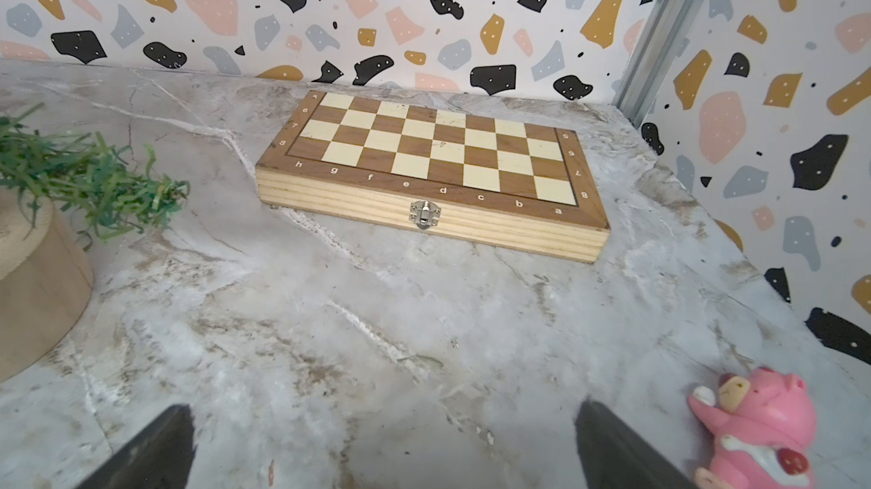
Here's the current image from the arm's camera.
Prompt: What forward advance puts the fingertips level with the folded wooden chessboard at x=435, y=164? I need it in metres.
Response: Something like 0.21 metres.

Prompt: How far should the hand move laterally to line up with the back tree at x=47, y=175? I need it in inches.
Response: 5 inches left, approximately.

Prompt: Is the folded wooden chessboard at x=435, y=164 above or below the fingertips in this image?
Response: In the image, the folded wooden chessboard at x=435, y=164 is above the fingertips.

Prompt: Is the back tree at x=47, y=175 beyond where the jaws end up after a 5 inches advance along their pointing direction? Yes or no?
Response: no

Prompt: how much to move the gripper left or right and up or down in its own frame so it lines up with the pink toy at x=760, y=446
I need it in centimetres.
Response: Shift 16 centimetres right and 7 centimetres down.

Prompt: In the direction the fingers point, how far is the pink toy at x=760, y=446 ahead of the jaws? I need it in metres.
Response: Looks like 0.04 metres.

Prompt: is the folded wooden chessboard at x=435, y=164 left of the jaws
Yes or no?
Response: no

